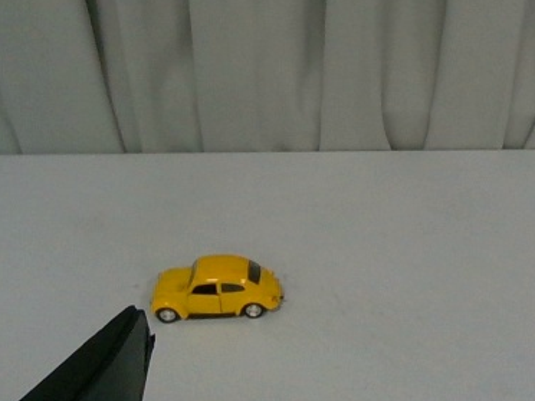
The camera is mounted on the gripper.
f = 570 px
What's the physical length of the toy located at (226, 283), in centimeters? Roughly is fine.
The overall length of the toy located at (226, 283) works out to 10cm.
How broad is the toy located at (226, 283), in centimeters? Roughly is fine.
Edge to edge, the toy located at (226, 283) spans 5cm.
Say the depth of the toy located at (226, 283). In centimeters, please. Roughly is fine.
Measured from the camera, the toy located at (226, 283) is 43cm away.
